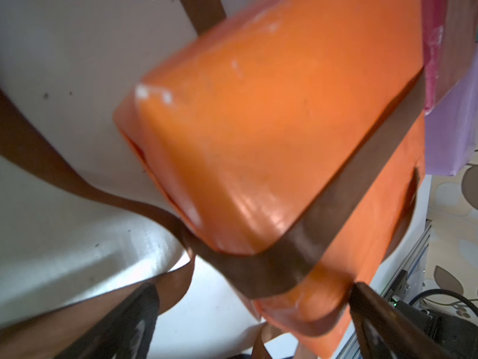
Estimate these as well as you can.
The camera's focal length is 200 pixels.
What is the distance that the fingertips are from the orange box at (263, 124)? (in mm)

About 79 millimeters straight-line.

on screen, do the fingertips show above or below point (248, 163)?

In the picture, the fingertips are below point (248, 163).

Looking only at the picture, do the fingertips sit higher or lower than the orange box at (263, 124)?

The fingertips are lower in the picture.

